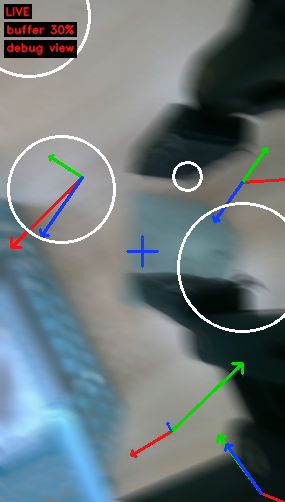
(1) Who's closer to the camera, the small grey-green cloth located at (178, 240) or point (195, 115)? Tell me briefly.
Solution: Pretty sure it's point (195, 115).
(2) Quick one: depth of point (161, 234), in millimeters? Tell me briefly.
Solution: Maybe 187 millimeters.
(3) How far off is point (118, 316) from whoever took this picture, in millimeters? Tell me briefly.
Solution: Maybe 195 millimeters.
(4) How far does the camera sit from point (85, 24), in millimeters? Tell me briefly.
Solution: The depth is 192 millimeters.
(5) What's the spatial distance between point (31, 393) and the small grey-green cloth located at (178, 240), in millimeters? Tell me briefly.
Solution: Roughly 166 millimeters.
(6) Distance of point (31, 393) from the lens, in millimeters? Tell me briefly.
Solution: About 201 millimeters from the camera.
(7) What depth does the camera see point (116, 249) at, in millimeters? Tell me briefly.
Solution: Around 194 millimeters.
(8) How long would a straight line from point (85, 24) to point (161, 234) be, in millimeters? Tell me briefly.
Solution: About 168 millimeters.
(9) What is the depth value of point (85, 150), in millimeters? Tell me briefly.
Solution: I'd estimate 195 millimeters.
